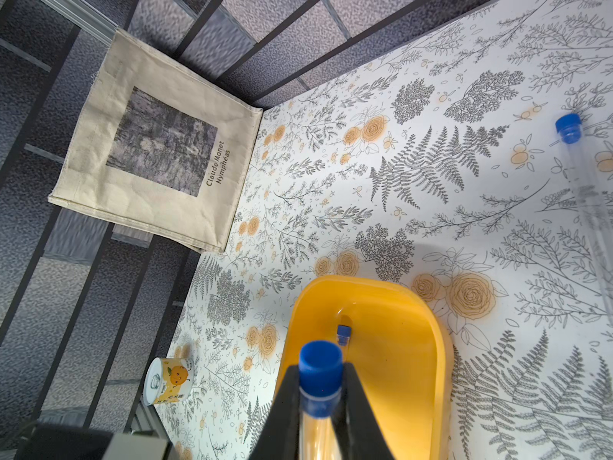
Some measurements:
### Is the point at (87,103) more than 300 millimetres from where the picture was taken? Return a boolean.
true

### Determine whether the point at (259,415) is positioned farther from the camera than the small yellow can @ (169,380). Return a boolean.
false

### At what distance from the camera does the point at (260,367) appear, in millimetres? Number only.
394

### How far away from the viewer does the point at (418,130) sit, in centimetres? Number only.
32.4

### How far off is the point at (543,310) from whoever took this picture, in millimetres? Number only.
194

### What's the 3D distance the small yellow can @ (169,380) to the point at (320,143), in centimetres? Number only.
49.0

